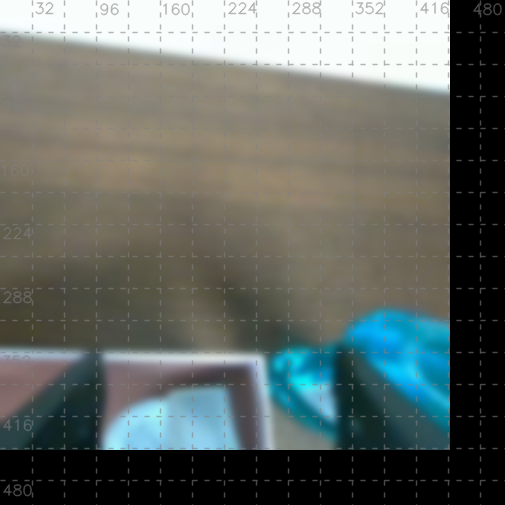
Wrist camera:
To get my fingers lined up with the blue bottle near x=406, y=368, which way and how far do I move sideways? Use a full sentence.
To be in line with the blue bottle near x=406, y=368, the fingertips should slide 0.067 meters right.

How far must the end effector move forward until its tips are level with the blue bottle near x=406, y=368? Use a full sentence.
Moving straight along its axis, the tool tip reaches the level of the blue bottle near x=406, y=368 after 0.030 meters.

